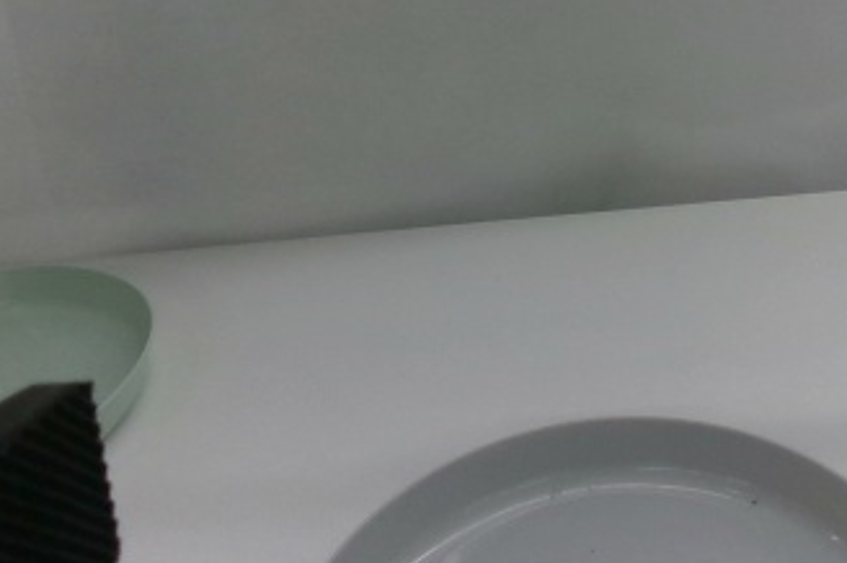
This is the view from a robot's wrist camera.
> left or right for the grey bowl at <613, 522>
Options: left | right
right
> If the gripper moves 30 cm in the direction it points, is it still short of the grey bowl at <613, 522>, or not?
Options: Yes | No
No
